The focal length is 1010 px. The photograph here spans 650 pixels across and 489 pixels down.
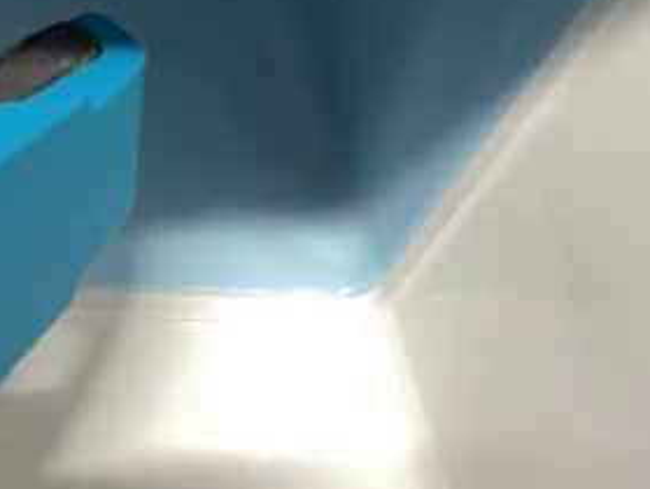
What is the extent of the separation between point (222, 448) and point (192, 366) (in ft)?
0.066

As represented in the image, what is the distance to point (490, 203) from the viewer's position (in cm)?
21.8

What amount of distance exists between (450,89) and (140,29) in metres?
0.102

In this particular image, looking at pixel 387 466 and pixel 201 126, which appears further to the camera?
pixel 201 126

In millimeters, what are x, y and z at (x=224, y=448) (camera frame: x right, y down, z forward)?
(-22, 44, 222)

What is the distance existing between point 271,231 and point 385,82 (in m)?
0.048

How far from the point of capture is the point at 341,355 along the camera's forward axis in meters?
0.248

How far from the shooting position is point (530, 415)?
0.672 ft

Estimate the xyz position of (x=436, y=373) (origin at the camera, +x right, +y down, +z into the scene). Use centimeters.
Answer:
(2.4, 2.9, 23.4)

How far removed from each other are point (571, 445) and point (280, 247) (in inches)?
3.63

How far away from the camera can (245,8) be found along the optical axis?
30.8 cm

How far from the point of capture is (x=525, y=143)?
207 millimetres

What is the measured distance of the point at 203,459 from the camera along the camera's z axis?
21.9 centimetres

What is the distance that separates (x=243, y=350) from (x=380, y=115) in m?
0.071

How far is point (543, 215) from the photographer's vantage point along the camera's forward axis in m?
0.202

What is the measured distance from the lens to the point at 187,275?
24.4 cm

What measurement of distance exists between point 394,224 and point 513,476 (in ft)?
0.229

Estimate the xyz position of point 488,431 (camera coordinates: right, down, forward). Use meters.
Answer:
(0.032, 0.038, 0.216)

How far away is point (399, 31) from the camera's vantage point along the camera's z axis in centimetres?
25.5
